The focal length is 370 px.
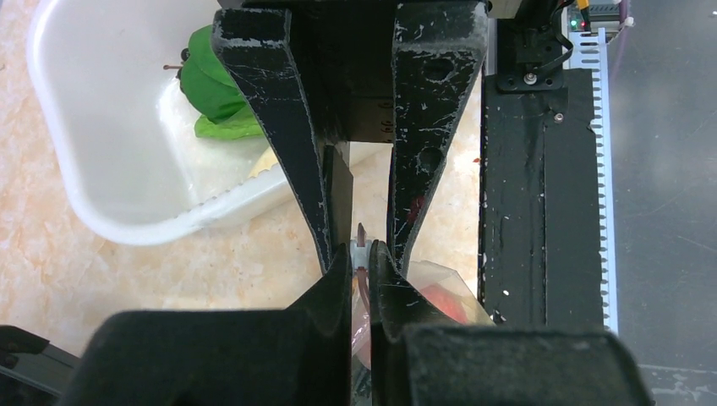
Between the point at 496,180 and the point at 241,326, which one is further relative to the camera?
the point at 496,180

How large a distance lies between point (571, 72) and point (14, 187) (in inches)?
28.31

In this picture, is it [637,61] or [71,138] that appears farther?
[637,61]

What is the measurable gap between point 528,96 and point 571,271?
19.4 centimetres

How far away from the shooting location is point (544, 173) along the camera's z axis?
0.388 metres

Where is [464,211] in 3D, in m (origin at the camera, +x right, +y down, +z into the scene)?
(0.109, 0.009, 0.398)

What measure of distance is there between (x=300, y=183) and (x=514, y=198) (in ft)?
1.041

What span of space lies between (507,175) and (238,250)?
1.035ft

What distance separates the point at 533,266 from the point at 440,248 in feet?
0.315

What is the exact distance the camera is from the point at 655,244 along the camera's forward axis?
0.360 meters

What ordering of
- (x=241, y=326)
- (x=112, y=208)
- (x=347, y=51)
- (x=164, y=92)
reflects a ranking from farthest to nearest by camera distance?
(x=164, y=92), (x=112, y=208), (x=347, y=51), (x=241, y=326)

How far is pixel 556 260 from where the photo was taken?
371mm

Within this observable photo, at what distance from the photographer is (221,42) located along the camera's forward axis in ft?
0.294

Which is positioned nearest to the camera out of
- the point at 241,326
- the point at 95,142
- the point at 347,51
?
the point at 241,326

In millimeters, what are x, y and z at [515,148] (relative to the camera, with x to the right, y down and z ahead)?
(165, -60, 398)

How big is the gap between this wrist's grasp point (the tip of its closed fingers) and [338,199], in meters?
0.023

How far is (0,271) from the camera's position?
0.469 m

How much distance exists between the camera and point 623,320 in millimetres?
353

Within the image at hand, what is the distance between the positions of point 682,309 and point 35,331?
72.1 centimetres

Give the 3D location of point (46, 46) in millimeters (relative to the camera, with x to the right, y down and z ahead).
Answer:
(-295, -146, 336)

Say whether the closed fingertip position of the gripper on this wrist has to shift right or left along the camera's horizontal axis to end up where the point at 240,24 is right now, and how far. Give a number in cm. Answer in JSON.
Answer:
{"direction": "left", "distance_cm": 3.1}

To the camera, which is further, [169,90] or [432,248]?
[169,90]

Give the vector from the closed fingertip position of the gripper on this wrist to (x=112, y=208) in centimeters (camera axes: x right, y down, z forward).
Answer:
(-21.6, -1.5, 16.1)

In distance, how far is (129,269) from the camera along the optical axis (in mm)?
443

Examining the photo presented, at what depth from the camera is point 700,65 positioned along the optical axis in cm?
38.2

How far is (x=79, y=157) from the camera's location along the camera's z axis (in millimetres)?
320

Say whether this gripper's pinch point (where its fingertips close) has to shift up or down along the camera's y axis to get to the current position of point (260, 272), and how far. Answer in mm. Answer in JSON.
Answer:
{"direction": "down", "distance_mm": 60}
